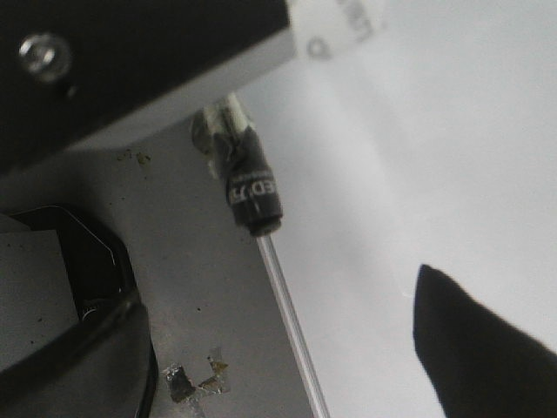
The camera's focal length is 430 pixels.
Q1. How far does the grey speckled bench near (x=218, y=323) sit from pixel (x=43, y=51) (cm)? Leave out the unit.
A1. 97.2

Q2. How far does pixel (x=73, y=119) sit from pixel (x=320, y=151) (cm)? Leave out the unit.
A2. 26.3

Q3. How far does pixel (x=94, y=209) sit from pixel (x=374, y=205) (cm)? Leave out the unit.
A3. 85.3

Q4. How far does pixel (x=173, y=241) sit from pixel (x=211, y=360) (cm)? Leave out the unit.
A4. 28.0

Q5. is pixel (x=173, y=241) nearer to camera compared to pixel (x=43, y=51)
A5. No.

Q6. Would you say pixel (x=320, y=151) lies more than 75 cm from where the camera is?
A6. No.

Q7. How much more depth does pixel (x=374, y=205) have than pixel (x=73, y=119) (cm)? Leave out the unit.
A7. 22.5

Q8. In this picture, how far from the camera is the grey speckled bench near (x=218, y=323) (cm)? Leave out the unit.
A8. 98.2

